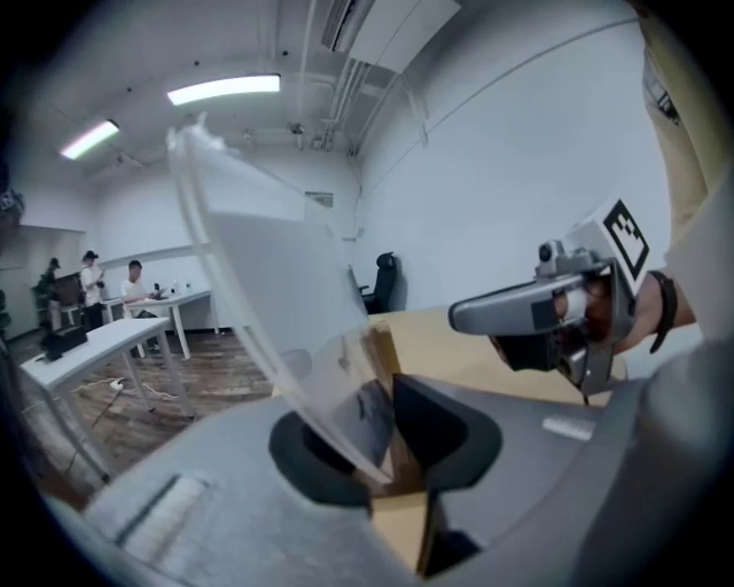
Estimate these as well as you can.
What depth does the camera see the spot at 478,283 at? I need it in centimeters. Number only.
90.6
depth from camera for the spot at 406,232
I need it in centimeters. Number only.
157.4
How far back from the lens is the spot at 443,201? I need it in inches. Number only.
43.2
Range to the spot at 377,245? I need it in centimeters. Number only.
218.8
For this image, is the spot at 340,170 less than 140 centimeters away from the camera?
no
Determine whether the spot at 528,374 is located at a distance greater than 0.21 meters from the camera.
yes
